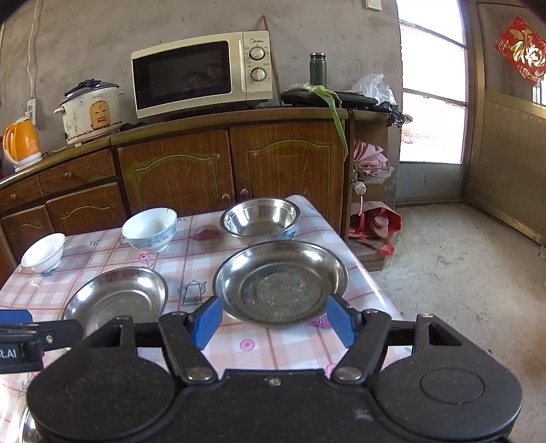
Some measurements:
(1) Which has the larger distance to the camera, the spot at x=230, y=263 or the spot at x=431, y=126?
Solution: The spot at x=431, y=126
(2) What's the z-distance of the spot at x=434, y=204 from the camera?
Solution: 169.4 centimetres
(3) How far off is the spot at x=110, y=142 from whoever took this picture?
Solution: 65.6 centimetres
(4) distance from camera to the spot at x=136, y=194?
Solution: 75.7 centimetres
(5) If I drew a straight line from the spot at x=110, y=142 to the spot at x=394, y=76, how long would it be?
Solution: 142.3 centimetres
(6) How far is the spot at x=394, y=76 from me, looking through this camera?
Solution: 110.0 centimetres
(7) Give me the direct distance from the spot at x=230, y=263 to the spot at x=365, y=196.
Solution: 100.4 centimetres
